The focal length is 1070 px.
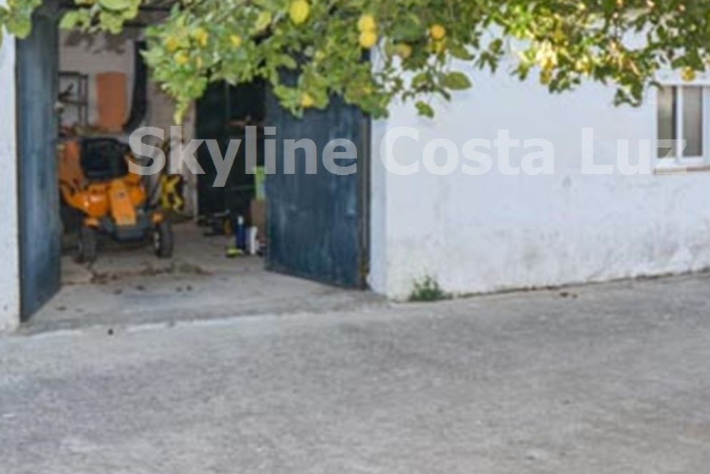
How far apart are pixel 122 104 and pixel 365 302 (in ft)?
21.6

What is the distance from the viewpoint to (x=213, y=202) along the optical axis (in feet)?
47.6

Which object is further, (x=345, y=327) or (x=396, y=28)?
(x=345, y=327)

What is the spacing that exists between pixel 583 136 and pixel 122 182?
15.6 feet

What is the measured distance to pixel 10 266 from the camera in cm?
854

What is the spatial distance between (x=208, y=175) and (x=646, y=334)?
7.73m

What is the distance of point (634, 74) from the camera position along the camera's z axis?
534 cm

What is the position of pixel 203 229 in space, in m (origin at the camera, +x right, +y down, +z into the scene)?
(-1.95, -0.10, 14.07)

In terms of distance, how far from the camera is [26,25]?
2.64m

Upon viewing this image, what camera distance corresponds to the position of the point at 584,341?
822 centimetres

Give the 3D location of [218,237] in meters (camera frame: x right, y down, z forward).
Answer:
(-1.69, -0.01, 13.56)

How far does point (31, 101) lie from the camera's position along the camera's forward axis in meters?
8.89

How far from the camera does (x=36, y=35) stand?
29.4ft

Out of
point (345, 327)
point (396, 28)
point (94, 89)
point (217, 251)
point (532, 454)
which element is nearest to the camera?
point (396, 28)

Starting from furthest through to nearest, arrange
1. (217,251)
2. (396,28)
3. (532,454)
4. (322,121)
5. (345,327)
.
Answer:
(217,251), (322,121), (345,327), (532,454), (396,28)

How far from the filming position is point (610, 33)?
544 cm

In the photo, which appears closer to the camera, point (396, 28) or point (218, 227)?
point (396, 28)

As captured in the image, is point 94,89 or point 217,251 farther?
point 94,89

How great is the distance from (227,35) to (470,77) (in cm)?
745

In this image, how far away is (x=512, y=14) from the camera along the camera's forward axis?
479 centimetres

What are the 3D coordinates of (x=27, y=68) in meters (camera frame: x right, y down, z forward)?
(-2.62, -1.36, 8.74)

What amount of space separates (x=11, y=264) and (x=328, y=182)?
3.07 meters

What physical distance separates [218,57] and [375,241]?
712cm
